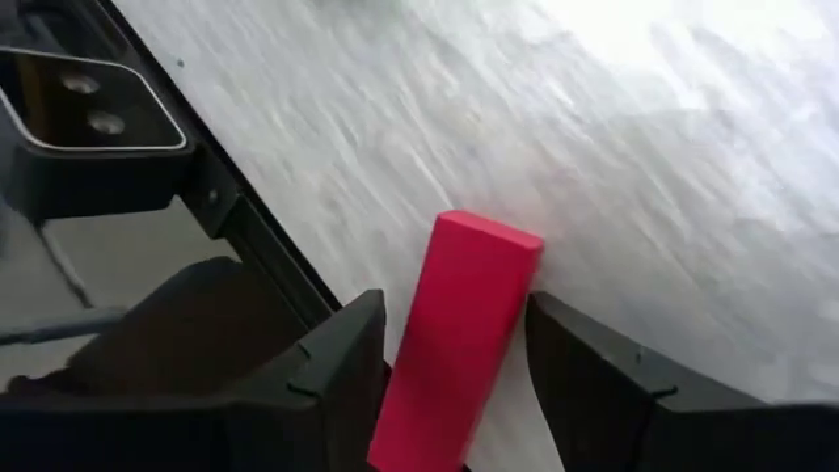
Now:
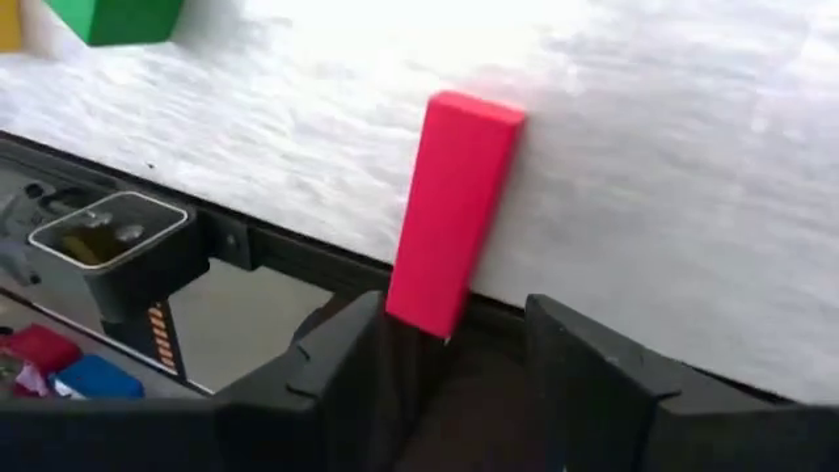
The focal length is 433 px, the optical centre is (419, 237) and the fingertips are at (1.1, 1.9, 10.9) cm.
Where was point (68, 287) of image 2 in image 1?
out of view
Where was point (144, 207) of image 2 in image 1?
[143, 103]
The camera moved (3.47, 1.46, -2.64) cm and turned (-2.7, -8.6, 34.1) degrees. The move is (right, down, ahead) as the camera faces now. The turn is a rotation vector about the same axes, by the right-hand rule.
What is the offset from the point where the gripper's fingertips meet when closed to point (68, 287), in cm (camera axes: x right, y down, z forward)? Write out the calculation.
Match in image 1: out of view, so can't triangulate
Depth by eye: about 16.5 cm
Right of the camera = (x - centre x) * depth / focal length = (68 - 419) * 16.5 / 433 = -13.4 cm
Down from the camera = (y - centre y) * depth / focal length = (287 - 237) * 16.5 / 433 = 1.9 cm
From the fingertips = (right, down, depth) - fingertips = (-13.4, 1.9, 16.5) - (1.1, 1.9, 10.9) = (-14.5, 0.0, 5.6) cm
If I closed now, would that point be between the fingertips? no
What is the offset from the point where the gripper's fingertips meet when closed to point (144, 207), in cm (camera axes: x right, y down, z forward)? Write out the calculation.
Match in image 1: (143, 103)
Lens distortion: small
Corrected for the turn = (143, 103) rotated by (2.7, 8.6, -34.1) degrees = (193, 241)
Parallax in x = 193 - 144 = 49 px
Pixels from centre = 193 - 419 = -226 px
Depth = (focal length * move right - pixels from centre * move ahead) / parallax = (433 * 3.47 - (-226) * (-2.64)) / 49 = (1502.51 - 596.64) / 49 = 905.87 / 49 = 18.5 cm
Right of the camera = (x - centre x) * depth / focal length = (144 - 419) * 18.5 / 433 = -11.7 cm
Down from the camera = (y - centre y) * depth / focal length = (207 - 237) * 18.5 / 433 = -1.3 cm
From the fingertips = (right, down, depth) - fingertips = (-11.7, -1.3, 18.5) - (1.1, 1.9, 10.9) = (-12.8, -3.2, 7.6) cm
If I closed now, would that point be between the fingertips? no
